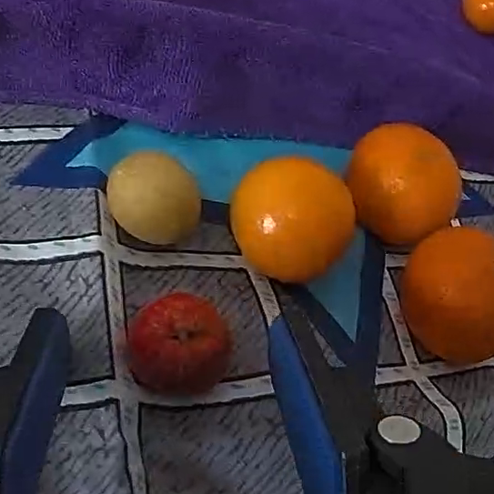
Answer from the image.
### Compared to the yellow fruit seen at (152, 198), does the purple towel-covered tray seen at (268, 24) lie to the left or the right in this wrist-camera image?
right

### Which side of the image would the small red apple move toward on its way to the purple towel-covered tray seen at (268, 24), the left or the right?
right

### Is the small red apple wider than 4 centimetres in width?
nope

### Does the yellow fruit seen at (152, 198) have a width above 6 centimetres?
nope

